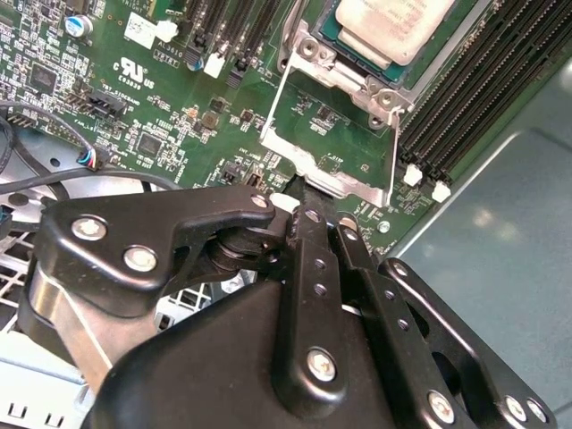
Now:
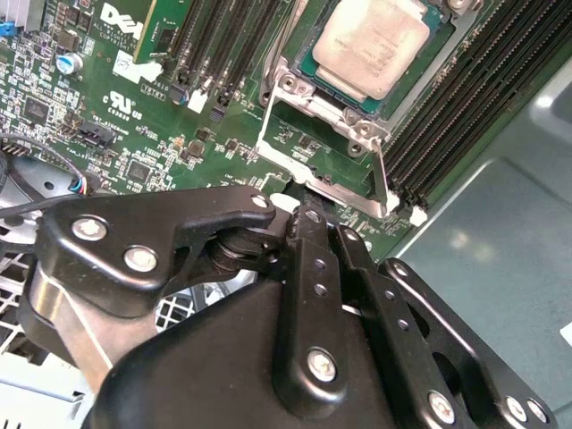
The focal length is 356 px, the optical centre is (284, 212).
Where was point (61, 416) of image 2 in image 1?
[69, 398]
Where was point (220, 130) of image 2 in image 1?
[235, 100]
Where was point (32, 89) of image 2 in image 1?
[39, 55]
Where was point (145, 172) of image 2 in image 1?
[156, 146]
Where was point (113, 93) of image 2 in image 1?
[124, 59]
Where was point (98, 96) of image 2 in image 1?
[108, 63]
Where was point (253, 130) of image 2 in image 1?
[270, 101]
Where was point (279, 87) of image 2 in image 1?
[298, 53]
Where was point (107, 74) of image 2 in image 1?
[118, 39]
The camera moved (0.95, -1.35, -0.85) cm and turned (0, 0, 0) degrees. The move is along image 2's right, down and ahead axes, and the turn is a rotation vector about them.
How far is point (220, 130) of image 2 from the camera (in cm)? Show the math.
Same point in image 1: (235, 100)
Lens distortion: small
Without the rotation = (235, 100) rotated by (0, 0, 0) degrees = (235, 100)
Disparity in y = 100 − 130 = -30 px
Pixels from centre = 100 − 212 = -112 px
Depth = (focal length × move down − pixels from centre × move ahead) / disparity = (356 × (-1.35) − (-112) × (-0.85)) / (-30) = (-480.6 − 95.2) / (-30) = -575.8 / (-30) = 19.2 cm
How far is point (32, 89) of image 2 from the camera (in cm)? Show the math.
Same point in image 1: (39, 55)
Lens distortion: small
Without the rotation = (39, 55) rotated by (0, 0, 0) degrees = (39, 55)
Disparity in y = 55 − 89 = -34 px
Pixels from centre = 55 − 212 = -157 px
Depth = (focal length × move down − pixels from centre × move ahead) / disparity = (356 × (-1.35) − (-157) × (-0.85)) / (-34) = (-480.6 − 133.45) / (-34) = -614.05 / (-34) = 18.1 cm
